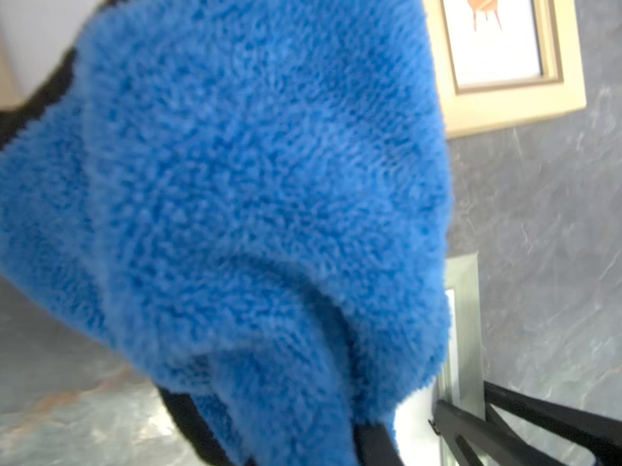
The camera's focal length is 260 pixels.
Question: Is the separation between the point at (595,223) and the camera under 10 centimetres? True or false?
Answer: false

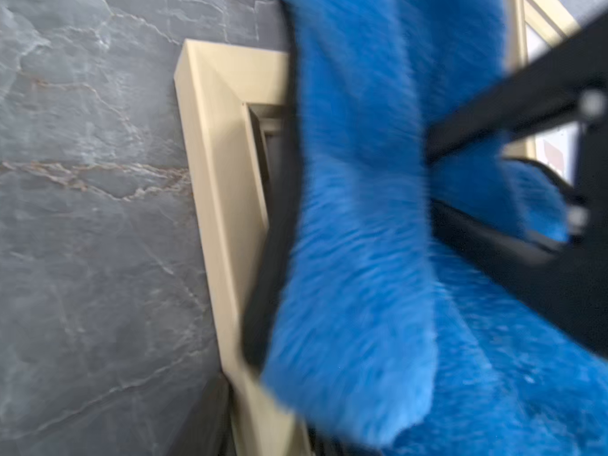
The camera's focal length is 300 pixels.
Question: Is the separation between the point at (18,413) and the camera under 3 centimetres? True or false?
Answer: false

